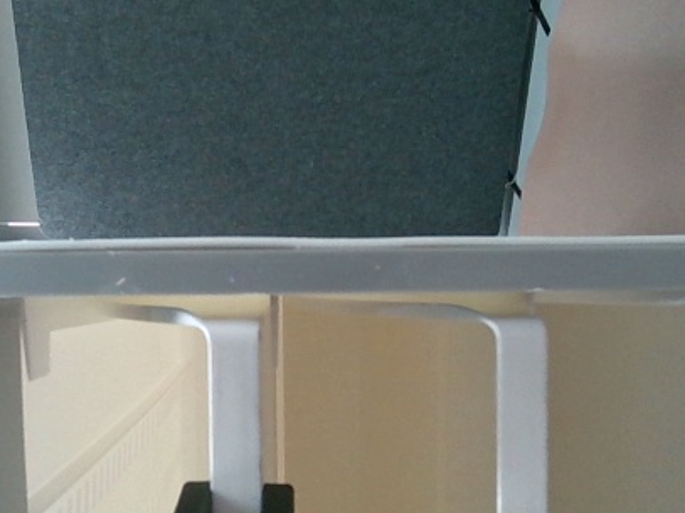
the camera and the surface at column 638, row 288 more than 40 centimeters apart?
No
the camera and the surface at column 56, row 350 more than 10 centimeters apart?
Yes
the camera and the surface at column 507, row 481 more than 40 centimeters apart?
No
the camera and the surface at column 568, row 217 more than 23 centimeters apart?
Yes
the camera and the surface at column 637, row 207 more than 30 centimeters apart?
Yes
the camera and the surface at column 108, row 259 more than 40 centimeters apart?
No
